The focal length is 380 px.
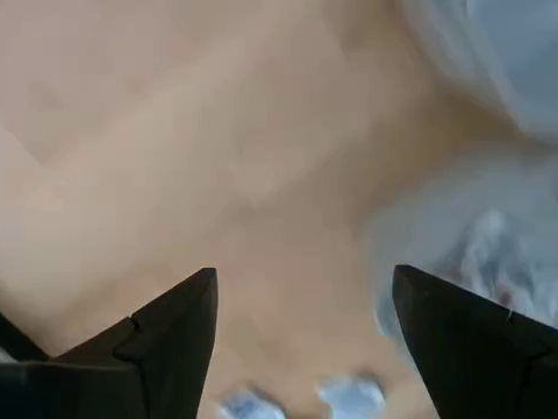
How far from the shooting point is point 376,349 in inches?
11.82

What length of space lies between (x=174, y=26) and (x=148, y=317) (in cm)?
18.6

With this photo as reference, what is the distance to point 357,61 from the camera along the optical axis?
0.714ft

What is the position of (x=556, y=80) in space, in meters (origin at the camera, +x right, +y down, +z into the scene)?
(0.159, -0.074, 0.219)

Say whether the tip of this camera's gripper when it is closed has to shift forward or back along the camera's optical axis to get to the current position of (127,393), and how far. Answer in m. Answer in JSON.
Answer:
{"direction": "back", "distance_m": 0.056}

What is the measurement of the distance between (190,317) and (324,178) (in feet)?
0.58

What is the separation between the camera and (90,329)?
0.29m

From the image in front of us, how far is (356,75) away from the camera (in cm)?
22.1

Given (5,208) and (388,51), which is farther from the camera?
(5,208)

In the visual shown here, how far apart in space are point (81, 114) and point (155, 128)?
0.05m

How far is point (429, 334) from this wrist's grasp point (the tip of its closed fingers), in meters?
0.04

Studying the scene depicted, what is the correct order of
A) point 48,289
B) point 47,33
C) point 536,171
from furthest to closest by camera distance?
point 48,289 > point 536,171 > point 47,33

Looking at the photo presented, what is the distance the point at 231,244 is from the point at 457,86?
173 millimetres

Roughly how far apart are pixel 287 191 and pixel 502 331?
0.612ft

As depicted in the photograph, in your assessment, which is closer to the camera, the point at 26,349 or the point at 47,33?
the point at 47,33

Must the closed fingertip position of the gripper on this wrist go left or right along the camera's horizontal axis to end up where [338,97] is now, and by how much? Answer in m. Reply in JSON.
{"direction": "right", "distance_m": 0.028}

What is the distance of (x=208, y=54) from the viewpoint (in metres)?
0.21

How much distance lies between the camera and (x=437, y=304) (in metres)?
0.08

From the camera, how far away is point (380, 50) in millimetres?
216

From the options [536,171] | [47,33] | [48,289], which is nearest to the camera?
[47,33]

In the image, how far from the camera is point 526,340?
0.06 metres

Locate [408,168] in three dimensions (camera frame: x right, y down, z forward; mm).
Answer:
(82, -26, 243)

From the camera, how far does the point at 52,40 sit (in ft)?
0.69

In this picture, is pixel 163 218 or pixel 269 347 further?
pixel 269 347

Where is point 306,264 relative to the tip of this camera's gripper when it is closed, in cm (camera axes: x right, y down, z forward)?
(1.2, 1.9, 16.0)

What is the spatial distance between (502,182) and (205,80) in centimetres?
19.8

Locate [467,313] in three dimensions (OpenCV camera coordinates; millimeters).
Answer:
(37, 21, 75)
